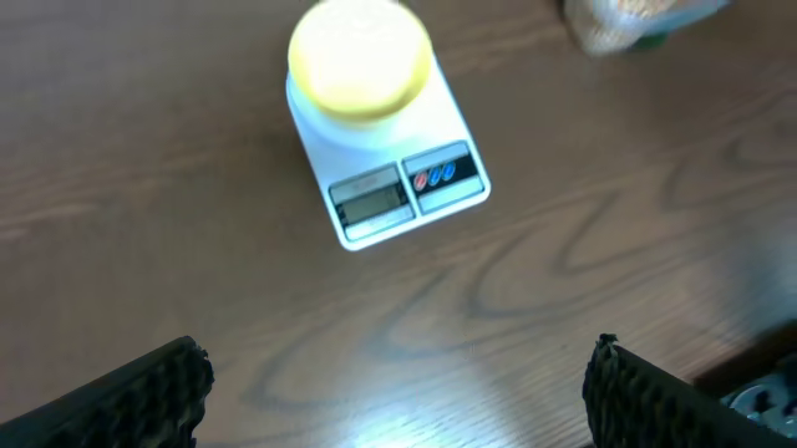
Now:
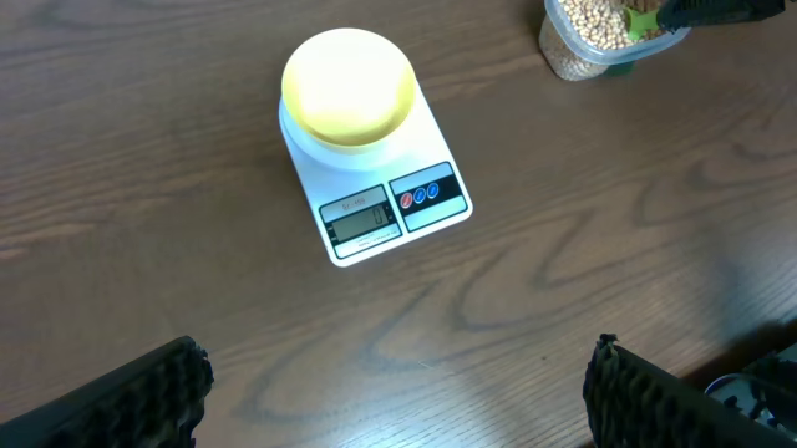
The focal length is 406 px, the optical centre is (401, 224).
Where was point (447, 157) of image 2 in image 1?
[464, 135]
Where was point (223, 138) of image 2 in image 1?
[228, 115]
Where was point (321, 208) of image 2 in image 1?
[331, 188]
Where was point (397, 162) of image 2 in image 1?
[411, 140]
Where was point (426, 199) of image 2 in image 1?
[441, 180]
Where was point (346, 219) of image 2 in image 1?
[357, 200]
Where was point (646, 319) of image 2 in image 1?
[673, 308]
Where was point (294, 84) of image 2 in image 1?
[302, 55]
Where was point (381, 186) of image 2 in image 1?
[394, 165]
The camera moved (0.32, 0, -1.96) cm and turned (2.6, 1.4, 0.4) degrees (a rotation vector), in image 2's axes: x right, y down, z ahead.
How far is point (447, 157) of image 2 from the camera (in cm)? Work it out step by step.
In image 1: (464, 135)
Lens distortion: small
With the camera's turn undone = (464, 135) rotated by (-2.6, -1.4, -0.4) degrees = (453, 154)
Parallax in x = 453 - 447 = 6 px, too small to triangulate
Depth: about 41.6 cm
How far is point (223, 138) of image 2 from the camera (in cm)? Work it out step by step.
In image 1: (228, 115)
Lens distortion: small
With the camera's turn undone = (228, 115) rotated by (-2.6, -1.4, -0.4) degrees = (217, 135)
Parallax in x = 217 - 223 = -6 px, too small to triangulate
Depth: about 41.7 cm
